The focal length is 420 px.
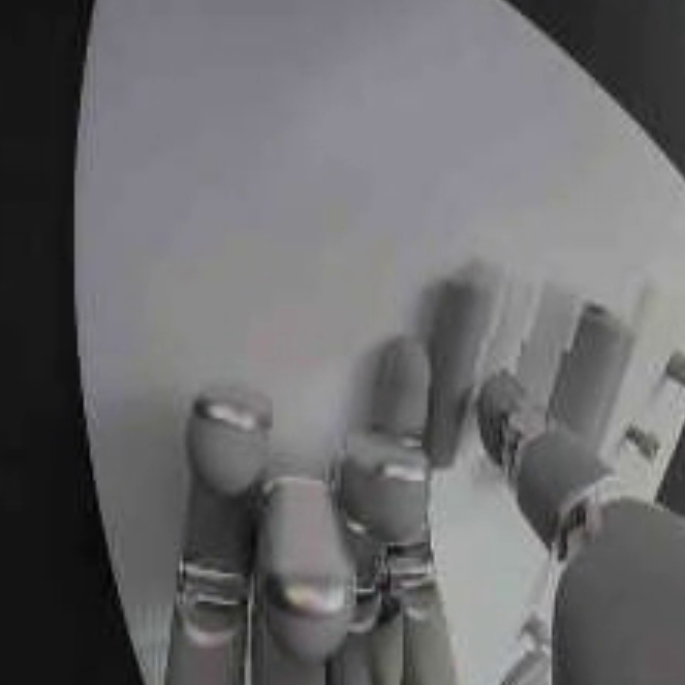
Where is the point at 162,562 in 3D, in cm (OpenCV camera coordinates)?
(-5.6, 4.8, 11.3)

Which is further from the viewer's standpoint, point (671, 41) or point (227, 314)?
point (671, 41)

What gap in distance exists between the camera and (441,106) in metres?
0.11

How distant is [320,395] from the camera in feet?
0.40

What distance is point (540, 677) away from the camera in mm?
239

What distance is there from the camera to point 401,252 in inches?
4.68

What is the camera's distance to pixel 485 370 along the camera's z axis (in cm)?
14.3

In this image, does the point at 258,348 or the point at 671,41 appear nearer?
the point at 258,348

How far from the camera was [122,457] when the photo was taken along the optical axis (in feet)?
0.33

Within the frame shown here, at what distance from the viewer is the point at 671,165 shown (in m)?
0.16

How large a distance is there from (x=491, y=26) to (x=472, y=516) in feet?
0.47

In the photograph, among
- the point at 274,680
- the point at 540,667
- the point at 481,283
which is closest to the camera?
the point at 274,680

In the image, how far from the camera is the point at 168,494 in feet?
0.36

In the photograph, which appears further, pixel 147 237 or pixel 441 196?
pixel 441 196

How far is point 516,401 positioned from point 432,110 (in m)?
0.07

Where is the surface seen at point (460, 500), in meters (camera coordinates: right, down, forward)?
(0.046, 0.049, 0.154)

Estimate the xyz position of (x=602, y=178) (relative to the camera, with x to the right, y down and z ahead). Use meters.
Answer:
(0.096, -0.057, 0.141)

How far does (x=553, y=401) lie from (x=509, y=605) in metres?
0.12

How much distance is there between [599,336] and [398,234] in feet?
0.25

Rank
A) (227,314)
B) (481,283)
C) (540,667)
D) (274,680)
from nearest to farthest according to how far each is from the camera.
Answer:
1. (274,680)
2. (227,314)
3. (481,283)
4. (540,667)

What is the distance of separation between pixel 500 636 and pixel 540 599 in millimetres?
36

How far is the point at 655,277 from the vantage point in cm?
17.5

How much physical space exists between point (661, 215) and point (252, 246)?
18.5 centimetres
